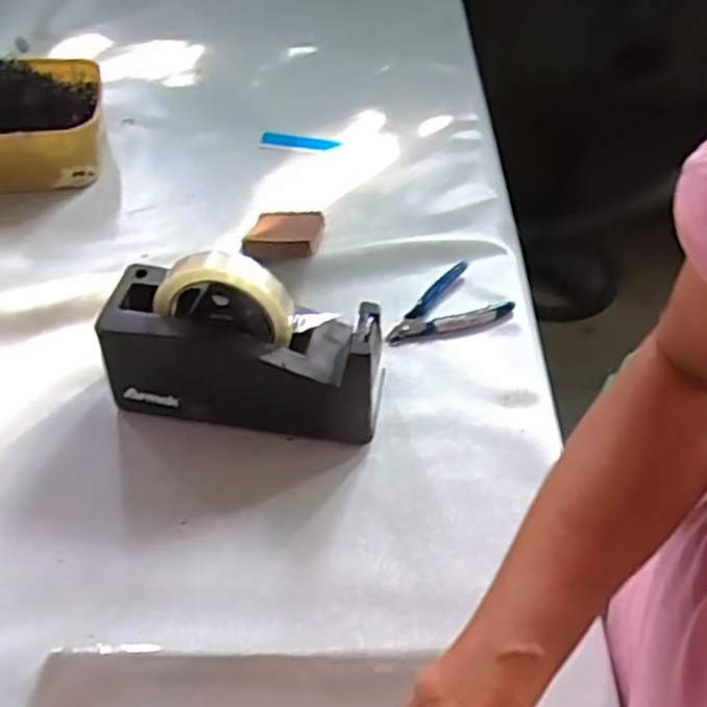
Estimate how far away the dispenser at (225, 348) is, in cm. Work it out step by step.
Opposite edges: (95, 330), (384, 379)
Real span parallel to the image plane ≈ 21.9 cm
Apparent span = sqrt((384 - 95)^2 + (379 - 330)^2) = 293 px
Focal length ≈ 750 px
Distance from the camera = focal length * real span / apparent span = 750 * 21.9 / 293 = 56.1 cm
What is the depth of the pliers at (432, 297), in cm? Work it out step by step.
Opposite edges: (387, 342), (467, 263)
Real span parallel to the image plane ≈ 10.2 cm
Apparent span = sqrt((467 - 387)^2 + (342 - 263)^2) = 112 px
Distance from the camera = focal length * real span / apparent span = 750 * 10.2 / 112 = 68.3 cm
